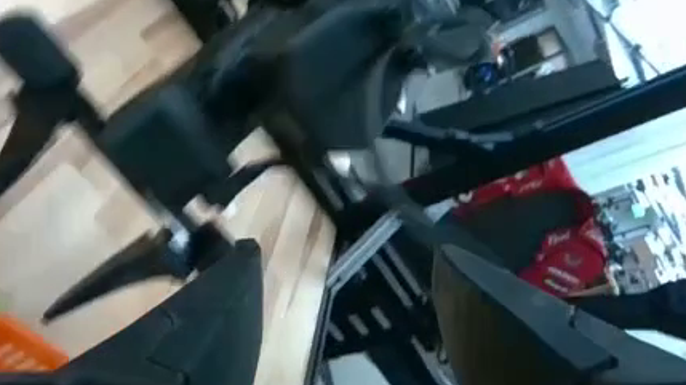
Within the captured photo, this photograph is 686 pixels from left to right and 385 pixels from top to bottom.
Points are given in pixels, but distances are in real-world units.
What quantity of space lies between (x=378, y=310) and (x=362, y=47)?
0.710 m

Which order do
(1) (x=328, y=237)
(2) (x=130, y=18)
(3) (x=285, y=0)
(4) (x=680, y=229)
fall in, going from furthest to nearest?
(4) (x=680, y=229), (1) (x=328, y=237), (2) (x=130, y=18), (3) (x=285, y=0)

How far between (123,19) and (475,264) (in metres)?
0.491

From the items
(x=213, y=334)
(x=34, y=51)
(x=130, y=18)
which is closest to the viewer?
(x=213, y=334)

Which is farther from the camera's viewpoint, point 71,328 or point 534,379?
point 71,328

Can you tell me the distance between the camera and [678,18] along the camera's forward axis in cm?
397.5

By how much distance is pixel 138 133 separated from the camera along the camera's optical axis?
220 mm

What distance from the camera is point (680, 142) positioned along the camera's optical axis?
390.9 cm

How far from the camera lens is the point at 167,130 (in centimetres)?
22.1

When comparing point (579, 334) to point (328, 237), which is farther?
point (328, 237)

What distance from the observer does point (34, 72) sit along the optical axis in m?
0.234

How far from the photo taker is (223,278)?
8.7cm

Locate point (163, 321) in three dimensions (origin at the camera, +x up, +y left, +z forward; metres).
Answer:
(-0.018, 0.025, 0.070)

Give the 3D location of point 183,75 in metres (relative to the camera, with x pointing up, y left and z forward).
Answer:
(0.062, 0.085, 0.267)

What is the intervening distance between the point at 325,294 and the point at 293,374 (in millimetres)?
136

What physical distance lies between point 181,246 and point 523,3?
4.397 metres

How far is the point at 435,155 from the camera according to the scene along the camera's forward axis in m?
0.730

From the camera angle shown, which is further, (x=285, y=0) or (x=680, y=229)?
(x=680, y=229)

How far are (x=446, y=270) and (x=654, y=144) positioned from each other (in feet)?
14.901

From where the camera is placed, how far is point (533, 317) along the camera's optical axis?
75 millimetres

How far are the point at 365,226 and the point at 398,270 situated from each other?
4.94 inches

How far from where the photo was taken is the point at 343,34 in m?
0.228

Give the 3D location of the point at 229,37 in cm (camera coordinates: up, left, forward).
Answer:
(8.6, 6.3, 28.0)
